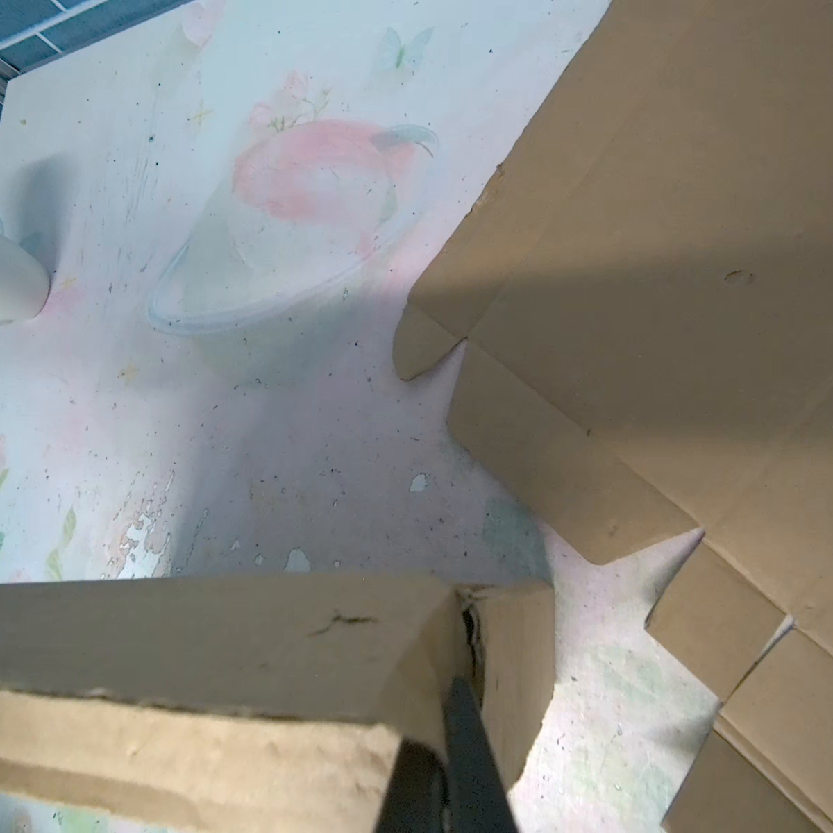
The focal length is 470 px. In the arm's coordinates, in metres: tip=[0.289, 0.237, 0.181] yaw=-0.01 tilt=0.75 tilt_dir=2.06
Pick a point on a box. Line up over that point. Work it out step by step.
Box: pixel (758, 279)
Where the gripper would land: (563, 591)
Error right in the picture ≈ 0.102 m
Error up in the picture ≈ 0.145 m
Picture right, in the arm's axes = (cos(yaw), sin(yaw)) = (cos(-0.01), sin(-0.01)) = (1.000, -0.010)
Picture up, in the arm's axes = (-sin(yaw), cos(yaw)) = (0.010, 1.000)
Move = error right × picture right + error up × picture up = 0.102 × (1.000, -0.010) + 0.145 × (0.010, 1.000) = (0.103, 0.144) m
Goal = tip + move = (0.289, 0.237) + (0.103, 0.144) = (0.392, 0.381) m
Length of the move = √(0.103² + 0.144²) = 0.177 m
Lined up before the move (within 0.02 m)? 0.177 ≥ 0.02, so no
